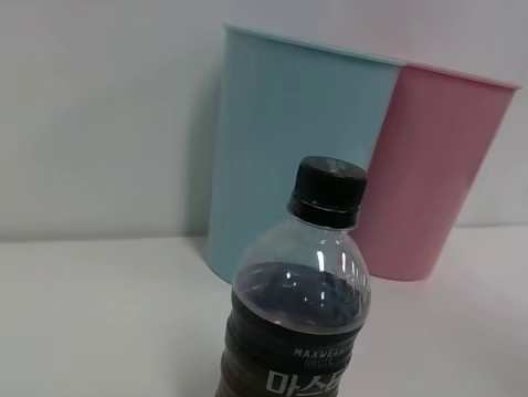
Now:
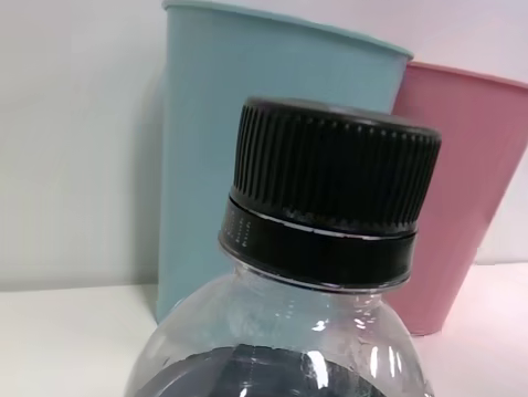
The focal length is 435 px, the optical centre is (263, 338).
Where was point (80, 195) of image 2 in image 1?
[148, 164]
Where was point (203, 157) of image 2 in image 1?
[251, 140]
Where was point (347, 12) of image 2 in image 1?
[361, 14]
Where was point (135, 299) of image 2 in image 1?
[188, 247]
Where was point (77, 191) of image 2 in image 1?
[147, 162]
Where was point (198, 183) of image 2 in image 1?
[246, 158]
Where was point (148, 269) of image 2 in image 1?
[196, 224]
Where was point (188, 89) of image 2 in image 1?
[242, 90]
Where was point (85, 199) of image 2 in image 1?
[152, 168]
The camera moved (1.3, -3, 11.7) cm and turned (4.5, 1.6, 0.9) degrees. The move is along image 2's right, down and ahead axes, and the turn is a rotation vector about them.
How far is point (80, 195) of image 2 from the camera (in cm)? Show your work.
In image 1: (148, 164)
Lens distortion: small
Without the rotation = (148, 164) rotated by (-4.5, -1.6, -0.9) degrees = (136, 203)
Shift in x = 136 - 80 = 56 px
Pixels from centre = 136 - 263 = -127 px
Depth = (focal length * move right - pixels from centre * move ahead) / shift = (435 * 1.3 - (-127) * 11.7) / 56 = (565.5 - (-1485.9)) / 56 = 2051.4 / 56 = 36.6 cm
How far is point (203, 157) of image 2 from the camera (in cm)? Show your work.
In image 1: (251, 140)
Lens distortion: small
Without the rotation = (251, 140) rotated by (-4.5, -1.6, -0.9) degrees = (237, 180)
Shift in x = 237 - 203 = 34 px
Pixels from centre = 237 - 263 = -26 px
Depth = (focal length * move right - pixels from centre * move ahead) / shift = (435 * 1.3 - (-26) * 11.7) / 34 = (565.5 - (-304.2)) / 34 = 869.7 / 34 = 25.6 cm
